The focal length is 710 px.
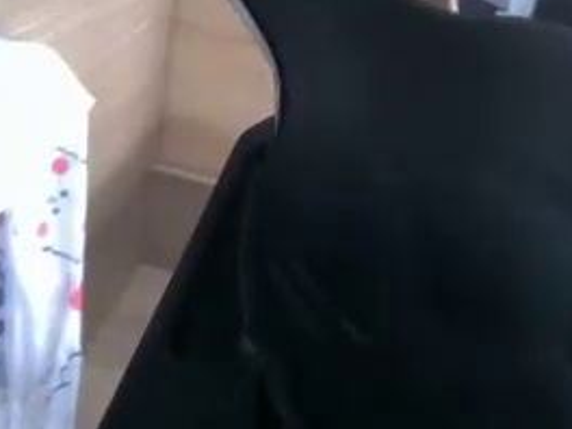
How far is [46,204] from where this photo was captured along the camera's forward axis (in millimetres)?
474

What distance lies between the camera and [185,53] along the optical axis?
797 mm

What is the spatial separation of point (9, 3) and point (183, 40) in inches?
14.06

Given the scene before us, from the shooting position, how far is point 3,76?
34.0 centimetres

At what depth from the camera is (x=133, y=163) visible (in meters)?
0.785

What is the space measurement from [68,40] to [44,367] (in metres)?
0.236

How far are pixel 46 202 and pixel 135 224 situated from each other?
1.232ft

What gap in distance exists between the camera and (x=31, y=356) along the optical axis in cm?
50.2

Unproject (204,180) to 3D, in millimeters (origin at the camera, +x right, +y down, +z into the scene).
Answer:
(-93, -40, 844)

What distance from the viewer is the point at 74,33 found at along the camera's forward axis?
54.5 centimetres

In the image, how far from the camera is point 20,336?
19.46 inches

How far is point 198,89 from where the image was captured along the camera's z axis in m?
0.817

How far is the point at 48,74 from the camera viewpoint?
0.382 metres

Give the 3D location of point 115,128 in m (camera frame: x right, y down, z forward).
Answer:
(-0.163, -0.084, 0.698)

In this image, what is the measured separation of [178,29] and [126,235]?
0.240 metres

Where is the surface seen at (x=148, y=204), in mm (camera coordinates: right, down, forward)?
(-164, -13, 875)
